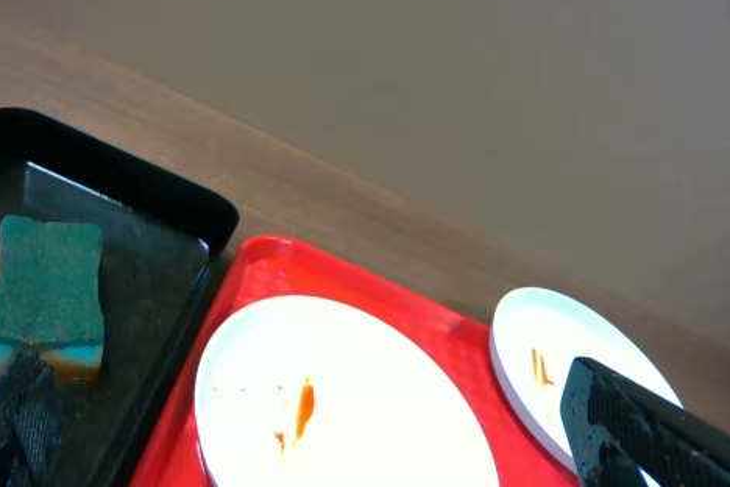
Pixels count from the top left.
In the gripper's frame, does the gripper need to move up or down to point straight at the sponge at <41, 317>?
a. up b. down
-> b.
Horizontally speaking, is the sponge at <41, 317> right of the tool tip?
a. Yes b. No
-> b.
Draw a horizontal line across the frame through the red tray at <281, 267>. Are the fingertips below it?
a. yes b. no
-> a.
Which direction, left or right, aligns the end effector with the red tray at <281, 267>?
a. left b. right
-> a.
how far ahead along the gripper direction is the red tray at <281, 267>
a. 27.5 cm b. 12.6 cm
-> a.
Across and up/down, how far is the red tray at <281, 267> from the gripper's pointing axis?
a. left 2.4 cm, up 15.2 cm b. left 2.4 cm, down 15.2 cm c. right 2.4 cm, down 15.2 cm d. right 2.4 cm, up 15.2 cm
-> b.
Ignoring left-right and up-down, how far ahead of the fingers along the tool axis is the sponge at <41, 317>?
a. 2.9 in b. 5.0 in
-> b.
